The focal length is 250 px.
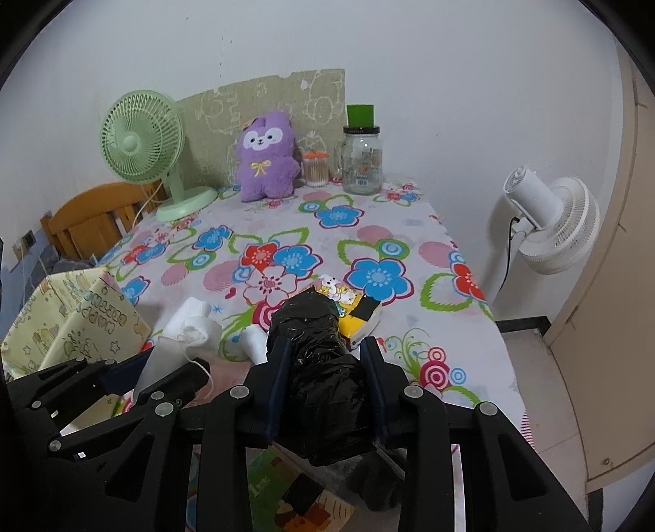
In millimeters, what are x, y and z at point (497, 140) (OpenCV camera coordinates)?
(469, -384, 491)

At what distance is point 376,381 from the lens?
0.087m

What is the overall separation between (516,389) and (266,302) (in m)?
0.274

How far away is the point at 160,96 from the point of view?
30.5cm

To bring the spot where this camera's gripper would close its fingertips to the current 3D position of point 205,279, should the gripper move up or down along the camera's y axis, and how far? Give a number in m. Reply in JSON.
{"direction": "up", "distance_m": 0.038}

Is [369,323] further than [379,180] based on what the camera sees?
No

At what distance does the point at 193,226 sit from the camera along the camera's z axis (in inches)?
17.97

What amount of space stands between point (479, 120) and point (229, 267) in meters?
0.681

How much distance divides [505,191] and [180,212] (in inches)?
31.01

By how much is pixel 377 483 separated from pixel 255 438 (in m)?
0.096

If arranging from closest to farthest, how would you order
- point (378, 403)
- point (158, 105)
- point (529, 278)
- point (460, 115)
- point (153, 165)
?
1. point (378, 403)
2. point (158, 105)
3. point (153, 165)
4. point (460, 115)
5. point (529, 278)

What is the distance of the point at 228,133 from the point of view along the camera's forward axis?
1.784 feet

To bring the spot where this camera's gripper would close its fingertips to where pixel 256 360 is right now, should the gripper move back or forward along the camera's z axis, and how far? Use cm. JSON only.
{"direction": "forward", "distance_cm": 7.8}

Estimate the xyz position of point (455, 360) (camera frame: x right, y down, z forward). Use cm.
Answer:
(11.8, 7.3, 20.0)

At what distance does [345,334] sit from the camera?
0.670 feet

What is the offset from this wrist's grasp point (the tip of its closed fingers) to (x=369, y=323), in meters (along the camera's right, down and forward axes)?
(0.038, 0.002, 0.091)

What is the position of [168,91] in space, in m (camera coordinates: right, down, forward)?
(-0.428, -0.517, 0.440)

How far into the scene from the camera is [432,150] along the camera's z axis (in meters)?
0.547

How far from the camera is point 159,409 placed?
0.063 metres

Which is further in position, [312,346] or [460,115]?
[460,115]

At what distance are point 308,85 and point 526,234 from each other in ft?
2.158

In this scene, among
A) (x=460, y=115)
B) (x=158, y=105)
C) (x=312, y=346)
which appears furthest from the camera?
(x=460, y=115)

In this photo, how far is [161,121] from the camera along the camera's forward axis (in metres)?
0.336

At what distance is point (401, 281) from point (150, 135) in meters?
0.517

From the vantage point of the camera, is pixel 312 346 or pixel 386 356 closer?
pixel 312 346

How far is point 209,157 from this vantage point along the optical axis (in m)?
0.586

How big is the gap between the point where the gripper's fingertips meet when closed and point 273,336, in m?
0.032
